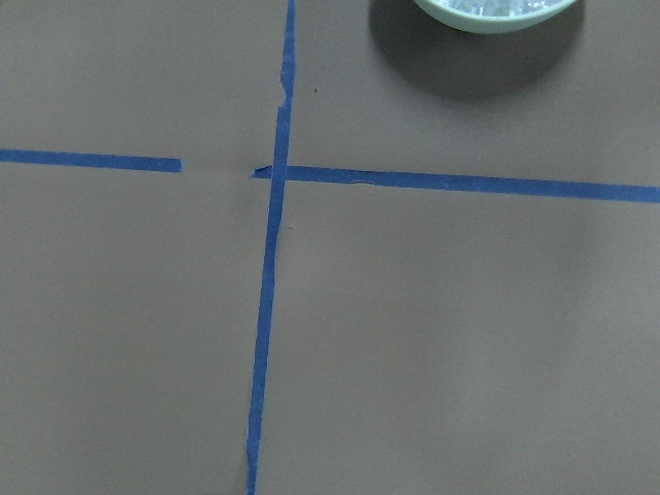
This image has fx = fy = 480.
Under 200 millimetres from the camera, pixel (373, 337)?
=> No.
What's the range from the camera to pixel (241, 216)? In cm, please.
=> ~33.4 centimetres.
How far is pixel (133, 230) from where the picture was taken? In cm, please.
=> ~34.6 centimetres.
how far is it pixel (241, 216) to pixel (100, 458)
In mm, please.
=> ~205 millimetres.
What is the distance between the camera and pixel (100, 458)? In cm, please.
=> ~34.6 centimetres.
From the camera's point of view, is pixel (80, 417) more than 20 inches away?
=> No.
